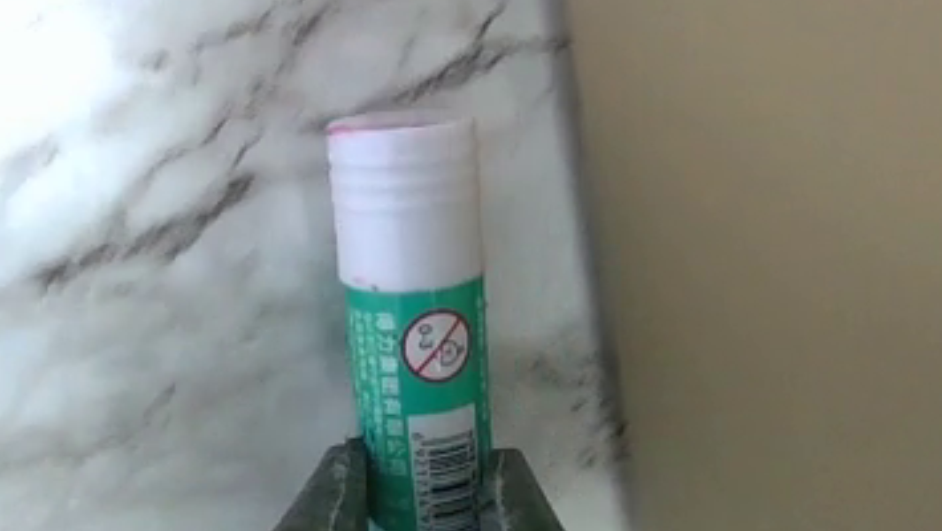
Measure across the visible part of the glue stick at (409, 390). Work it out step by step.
Physical span ≈ 1.8 cm
Edge pixels: (357, 394), (487, 386)
Span in pixels = √((487 − 357)² + (394 − 386)²) = 130 px
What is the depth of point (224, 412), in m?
0.147
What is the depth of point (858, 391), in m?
0.117
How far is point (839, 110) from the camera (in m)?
0.105
